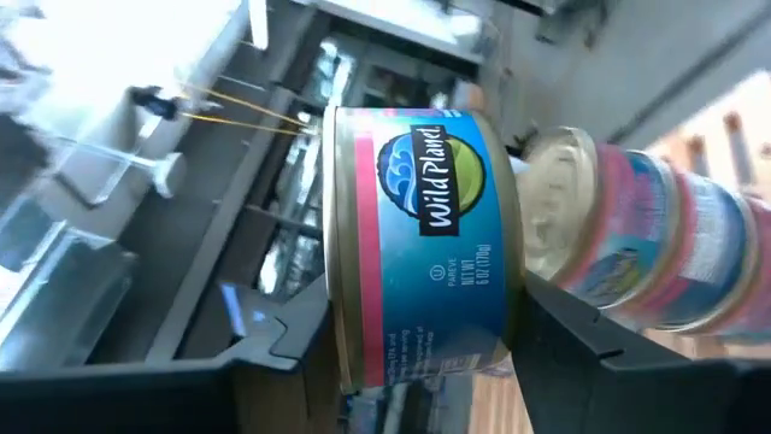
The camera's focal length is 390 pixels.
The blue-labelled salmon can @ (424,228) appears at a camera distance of 8.3 centimetres.
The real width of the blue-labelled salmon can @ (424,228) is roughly 4.3 centimetres.
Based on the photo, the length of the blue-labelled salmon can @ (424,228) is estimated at 6.5 centimetres.
